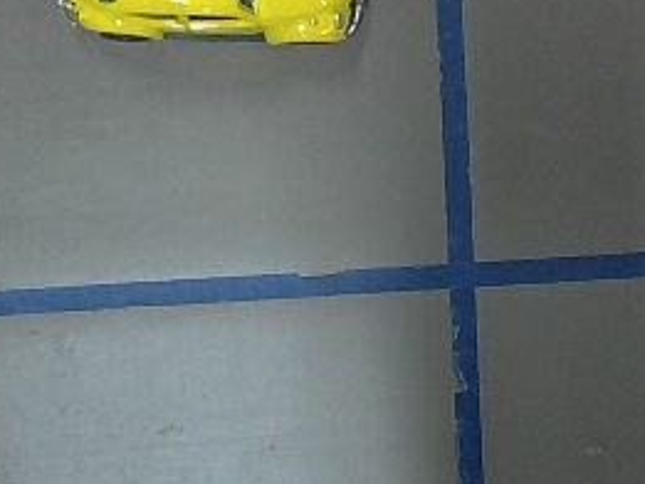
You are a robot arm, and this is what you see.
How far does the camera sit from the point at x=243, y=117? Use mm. 448 mm
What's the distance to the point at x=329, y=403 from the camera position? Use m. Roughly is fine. 0.46 m
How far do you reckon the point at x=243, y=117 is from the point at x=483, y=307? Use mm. 120 mm
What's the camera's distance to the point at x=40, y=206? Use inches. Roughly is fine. 18 in
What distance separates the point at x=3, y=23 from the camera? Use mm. 449 mm
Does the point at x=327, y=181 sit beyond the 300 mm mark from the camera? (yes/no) yes
